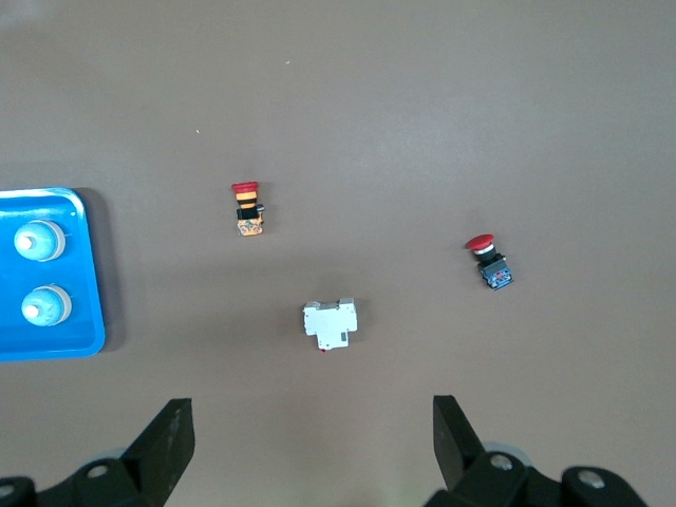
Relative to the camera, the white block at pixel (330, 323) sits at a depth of 60.8cm.
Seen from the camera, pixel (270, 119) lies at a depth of 60.0cm.
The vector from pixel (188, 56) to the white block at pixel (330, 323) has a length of 44.2cm.
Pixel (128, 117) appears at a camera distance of 60.6cm.
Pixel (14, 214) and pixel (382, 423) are 67.0cm apart.
